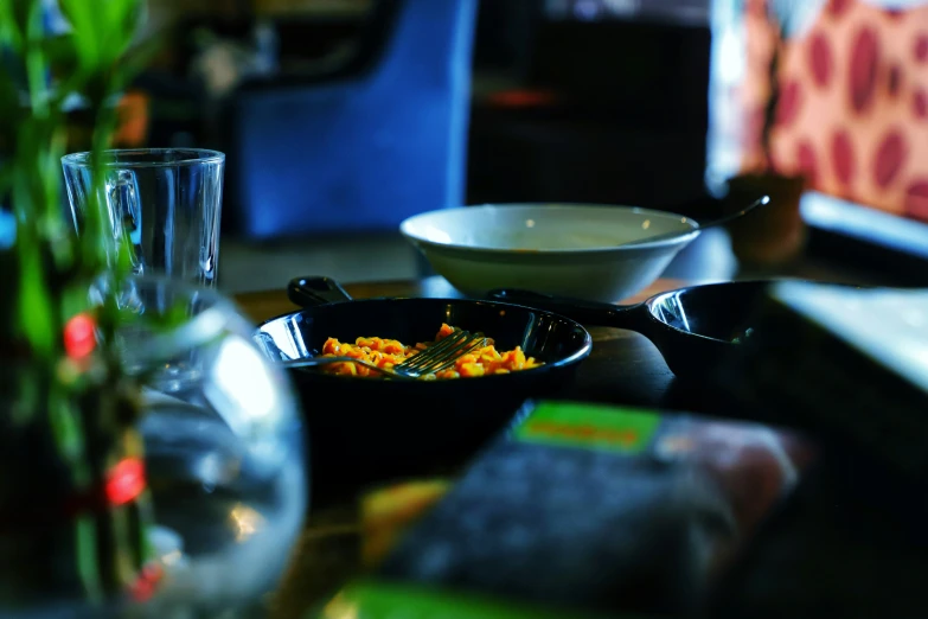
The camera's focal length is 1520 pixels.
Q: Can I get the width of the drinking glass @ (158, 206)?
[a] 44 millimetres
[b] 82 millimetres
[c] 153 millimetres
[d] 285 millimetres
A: b
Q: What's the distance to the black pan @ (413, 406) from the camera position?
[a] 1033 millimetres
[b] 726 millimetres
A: b
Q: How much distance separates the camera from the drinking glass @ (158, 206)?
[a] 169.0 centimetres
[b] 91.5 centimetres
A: b
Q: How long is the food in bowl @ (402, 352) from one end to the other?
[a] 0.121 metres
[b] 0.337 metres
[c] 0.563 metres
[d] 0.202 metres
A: a
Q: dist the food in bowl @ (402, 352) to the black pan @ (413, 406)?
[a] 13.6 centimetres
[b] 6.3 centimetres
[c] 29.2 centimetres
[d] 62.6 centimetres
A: a
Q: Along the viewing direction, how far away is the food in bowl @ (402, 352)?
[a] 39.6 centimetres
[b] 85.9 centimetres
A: b
